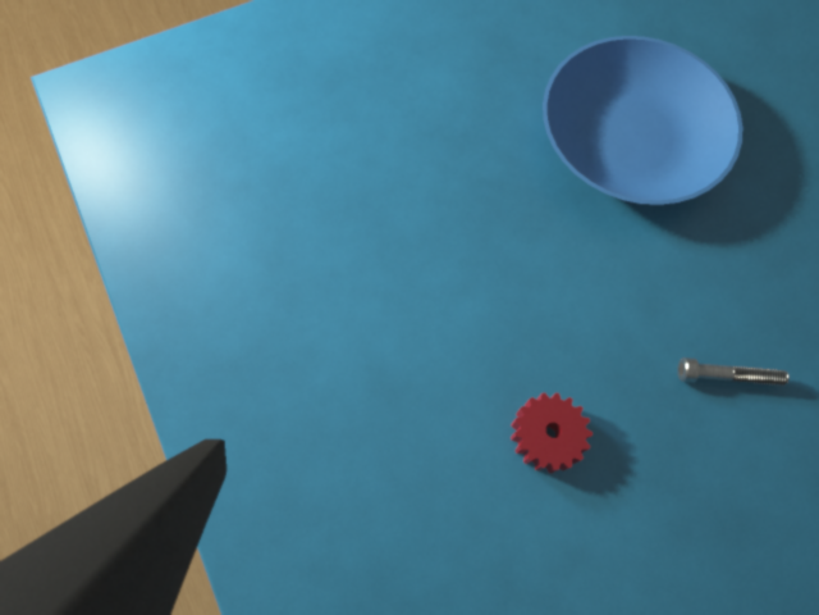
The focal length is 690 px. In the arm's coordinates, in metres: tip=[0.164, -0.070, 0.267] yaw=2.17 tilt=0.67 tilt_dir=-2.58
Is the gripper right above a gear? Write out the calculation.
Gear: pixel (559, 423)
Spot straight below the gripper: (434, 532)
Gap right in the picture ~ 0.074 m
Gap up in the picture ~ 0.063 m
Picture right, in the arm's axes = (cos(yaw), sin(yaw)) = (cos(2.17), sin(2.17)) = (-0.564, 0.826)
Picture up, in the arm's axes = (-sin(yaw), cos(yaw)) = (-0.826, -0.564)
Move = gap right * picture right + gap up * picture up = 0.074 * (-0.564, 0.826) + 0.063 * (-0.826, -0.564) = (-0.094, 0.026) m
New position = tip + move = (0.164, -0.070) + (-0.094, 0.026) = (0.070, -0.044) m
Length of the move = sqrt((-0.094)**2 + 0.026**2) = 0.098 m
Lined up (within 0.02 m)? 0.098 >= 0.02, so no
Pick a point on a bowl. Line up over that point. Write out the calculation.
Bowl: pixel (643, 119)
Spot straight below the gripper: (434, 532)
Gap right in the picture ~ 0.151 m
Gap up in the picture ~ 0.290 m
Picture right, in the arm's axes = (cos(yaw), sin(yaw)) = (cos(2.17), sin(2.17)) = (-0.564, 0.826)
Picture up, in the arm's axes = (-sin(yaw), cos(yaw)) = (-0.826, -0.564)
Move = gap right * picture right + gap up * picture up = 0.151 * (-0.564, 0.826) + 0.290 * (-0.826, -0.564) = (-0.325, -0.039) m
New position = tip + move = (0.164, -0.070) + (-0.325, -0.039) = (-0.161, -0.109) m
Length of the move = sqrt((-0.325)**2 + (-0.039)**2) = 0.327 m
Lined up before moving (within 0.02 m)? 0.327 >= 0.02, so no
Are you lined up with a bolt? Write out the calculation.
Bolt: pixel (728, 373)
Spot straight below the gripper: (434, 532)
Gap right in the picture ~ 0.183 m
Gap up in the picture ~ 0.098 m
Picture right, in the arm's axes = (cos(yaw), sin(yaw)) = (cos(2.17), sin(2.17)) = (-0.564, 0.826)
Picture up, in the arm's axes = (-sin(yaw), cos(yaw)) = (-0.826, -0.564)
Move = gap right * picture right + gap up * picture up = 0.183 * (-0.564, 0.826) + 0.098 * (-0.826, -0.564) = (-0.184, 0.096) m
New position = tip + move = (0.164, -0.070) + (-0.184, 0.096) = (-0.020, 0.026) m
Length of the move = sqrt((-0.184)**2 + 0.096**2) = 0.208 m
Lined up (within 0.02 m)? 0.208 >= 0.02, so no
